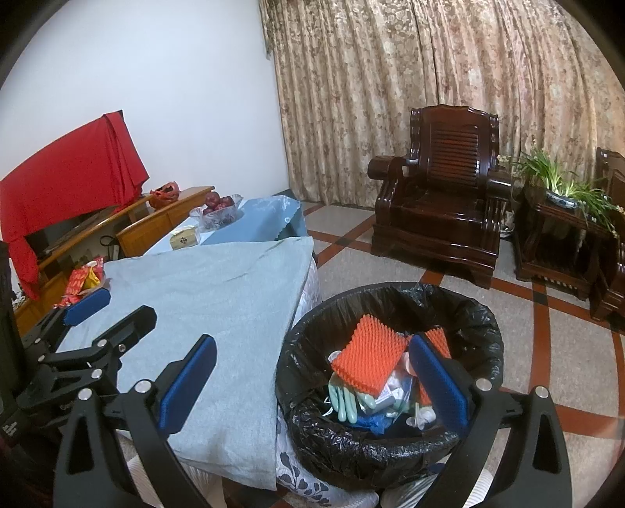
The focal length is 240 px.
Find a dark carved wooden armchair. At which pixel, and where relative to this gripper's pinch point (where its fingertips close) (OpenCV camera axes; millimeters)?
(441, 203), offset (798, -425, 1168)

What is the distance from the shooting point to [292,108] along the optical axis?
229.0cm

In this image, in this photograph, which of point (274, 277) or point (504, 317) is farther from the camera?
point (504, 317)

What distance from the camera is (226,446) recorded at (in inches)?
9.78

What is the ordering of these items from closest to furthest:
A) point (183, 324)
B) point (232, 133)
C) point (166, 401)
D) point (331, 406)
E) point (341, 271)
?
point (166, 401) < point (331, 406) < point (183, 324) < point (341, 271) < point (232, 133)

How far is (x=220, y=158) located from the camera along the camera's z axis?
204.6 cm

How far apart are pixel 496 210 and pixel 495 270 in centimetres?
45.4

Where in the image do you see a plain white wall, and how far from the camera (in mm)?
[176,90], 1430 mm

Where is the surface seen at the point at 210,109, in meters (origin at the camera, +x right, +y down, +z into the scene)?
(-0.972, -1.495, 1.771)

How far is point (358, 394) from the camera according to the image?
349 millimetres

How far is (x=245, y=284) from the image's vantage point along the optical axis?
1.933ft

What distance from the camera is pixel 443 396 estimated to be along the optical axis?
74 millimetres

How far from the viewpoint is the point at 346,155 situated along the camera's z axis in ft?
7.288

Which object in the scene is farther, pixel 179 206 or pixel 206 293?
pixel 179 206

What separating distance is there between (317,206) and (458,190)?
1.558 meters

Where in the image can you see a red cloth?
[66, 168]

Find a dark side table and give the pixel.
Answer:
[555,238]

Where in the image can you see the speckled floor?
(566,340)

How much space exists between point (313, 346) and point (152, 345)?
0.371 metres

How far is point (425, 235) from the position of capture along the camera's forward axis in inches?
49.26

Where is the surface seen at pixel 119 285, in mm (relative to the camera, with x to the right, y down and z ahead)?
(-744, 74, 704)

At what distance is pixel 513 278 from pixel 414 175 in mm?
1028

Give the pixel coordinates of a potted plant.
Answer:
(563, 184)
